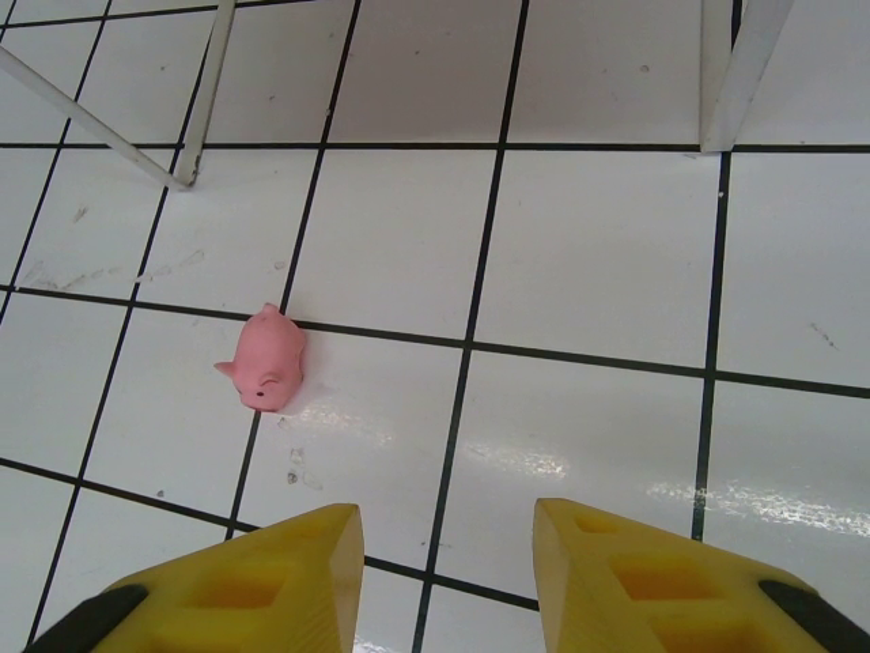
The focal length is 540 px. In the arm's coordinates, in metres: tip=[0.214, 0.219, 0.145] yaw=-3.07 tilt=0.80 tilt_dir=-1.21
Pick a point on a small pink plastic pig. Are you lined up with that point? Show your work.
Small pink plastic pig: at (264, 370)
Where the gripper would land if lowered straight down: (542, 509)
Offset right in the picture: about -0.116 m
Offset up in the picture: about 0.061 m
Picture right, in the arm's axes = (cos(yaw), sin(yaw)) = (cos(-3.07), sin(-3.07)) = (-0.997, -0.072)
Picture up, in the arm's axes = (-sin(yaw), cos(yaw)) = (0.072, -0.997)
Move = offset right * picture right + offset up * picture up = -0.116 * (-0.997, -0.072) + 0.061 * (0.072, -0.997) = (0.120, -0.052) m
Goal = tip + move = (0.214, 0.219) + (0.120, -0.052) = (0.334, 0.167) m
Distance to move = sqrt(0.120^2 + (-0.052)^2) = 0.131 m
Lined up (within 0.02 m)? 0.131 >= 0.02, so no
